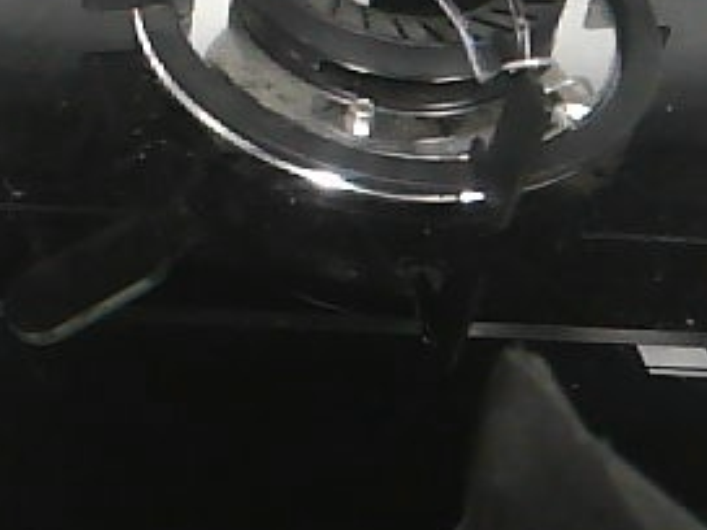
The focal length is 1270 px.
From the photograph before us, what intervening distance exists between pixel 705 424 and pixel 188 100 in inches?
6.85

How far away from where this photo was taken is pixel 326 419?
32.9 centimetres

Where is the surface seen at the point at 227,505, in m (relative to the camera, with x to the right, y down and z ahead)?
(-0.030, 0.058, 0.308)

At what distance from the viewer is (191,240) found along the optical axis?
36.0 cm

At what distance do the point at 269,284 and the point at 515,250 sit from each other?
7.4 cm

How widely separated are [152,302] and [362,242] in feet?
0.212

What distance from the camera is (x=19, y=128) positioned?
0.379 m

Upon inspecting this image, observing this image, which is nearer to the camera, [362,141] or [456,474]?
[456,474]

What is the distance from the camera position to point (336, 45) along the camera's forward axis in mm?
385

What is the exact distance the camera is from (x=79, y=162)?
1.225 ft

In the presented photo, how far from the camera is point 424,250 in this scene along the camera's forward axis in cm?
37.1

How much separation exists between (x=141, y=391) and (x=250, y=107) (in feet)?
0.336

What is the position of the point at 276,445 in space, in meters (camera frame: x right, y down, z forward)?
(-0.019, 0.045, 0.321)

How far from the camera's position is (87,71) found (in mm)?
400

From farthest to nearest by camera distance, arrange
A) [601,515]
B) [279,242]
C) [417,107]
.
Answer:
[417,107]
[279,242]
[601,515]

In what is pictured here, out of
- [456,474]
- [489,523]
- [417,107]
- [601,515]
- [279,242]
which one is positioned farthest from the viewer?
[417,107]

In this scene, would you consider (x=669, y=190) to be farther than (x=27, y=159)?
Yes

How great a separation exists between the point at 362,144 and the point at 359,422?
0.305ft

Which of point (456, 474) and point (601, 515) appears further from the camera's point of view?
point (456, 474)

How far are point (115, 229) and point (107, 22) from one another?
94 millimetres

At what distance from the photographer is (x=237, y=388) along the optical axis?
1.083 ft

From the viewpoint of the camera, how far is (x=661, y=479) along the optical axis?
33.4 cm

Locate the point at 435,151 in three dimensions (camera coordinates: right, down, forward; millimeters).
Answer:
(25, -34, 387)
